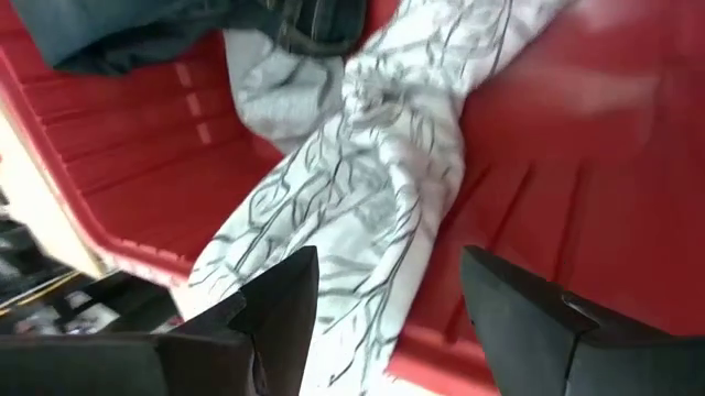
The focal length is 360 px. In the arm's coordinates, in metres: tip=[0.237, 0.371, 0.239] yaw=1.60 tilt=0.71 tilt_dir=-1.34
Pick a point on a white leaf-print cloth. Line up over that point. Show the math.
White leaf-print cloth: pixel (375, 209)
Spot straight below the gripper: (559, 122)
Gap right in the image ≈ -0.050 m
Gap up in the image ≈ -0.023 m
Image right, in the arm's axes = (cos(yaw), sin(yaw)) = (cos(1.60), sin(1.60)) = (-0.029, 1.000)
Image up, in the arm's axes = (-sin(yaw), cos(yaw)) = (-1.000, -0.029)
Move = gap right · image right + gap up · image up = -0.050 · (-0.029, 1.000) + (-0.023) · (-1.000, -0.029) = (0.024, -0.049) m
Goal = tip + move = (0.237, 0.371) + (0.024, -0.049) = (0.261, 0.322) m
Distance to move = √(0.024² + (-0.049)²) = 0.055 m
Lined up already (within 0.02 m)? 0.055 ≥ 0.02, so no
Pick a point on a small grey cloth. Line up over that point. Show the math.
Small grey cloth: pixel (270, 94)
Spot straight below the gripper: (559, 122)
Gap right in the image ≈ -0.226 m
Gap up in the image ≈ 0.006 m
Image right, in the arm's axes = (cos(yaw), sin(yaw)) = (cos(1.60), sin(1.60)) = (-0.029, 1.000)
Image up, in the arm's axes = (-sin(yaw), cos(yaw)) = (-1.000, -0.029)
Move = gap right · image right + gap up · image up = -0.226 · (-0.029, 1.000) + 0.006 · (-1.000, -0.029) = (0.001, -0.226) m
Goal = tip + move = (0.237, 0.371) + (0.001, -0.226) = (0.238, 0.145) m
Distance to move = √(0.001² + (-0.226)²) = 0.226 m
Lined up already (within 0.02 m)? 0.226 ≥ 0.02, so no
